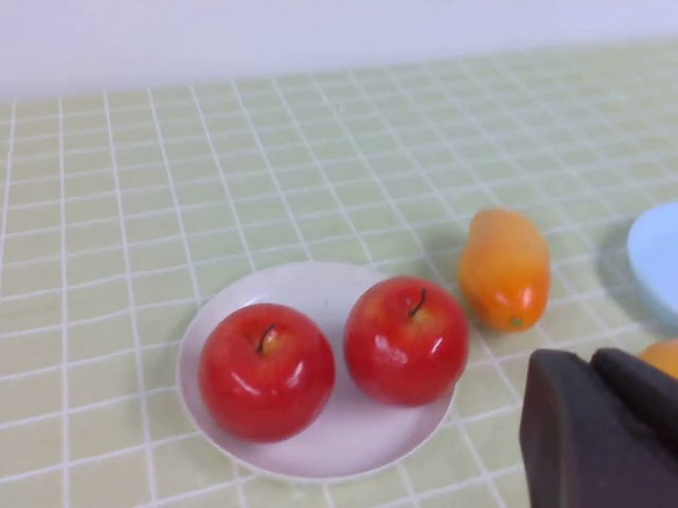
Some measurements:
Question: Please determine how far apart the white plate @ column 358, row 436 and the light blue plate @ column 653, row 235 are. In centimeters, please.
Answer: 32.6

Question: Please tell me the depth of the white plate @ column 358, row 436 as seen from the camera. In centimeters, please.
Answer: 40.0

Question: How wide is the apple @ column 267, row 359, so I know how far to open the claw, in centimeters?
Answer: 7.8

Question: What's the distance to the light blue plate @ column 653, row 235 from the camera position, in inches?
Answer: 21.7

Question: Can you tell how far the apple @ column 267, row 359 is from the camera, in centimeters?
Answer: 35.6

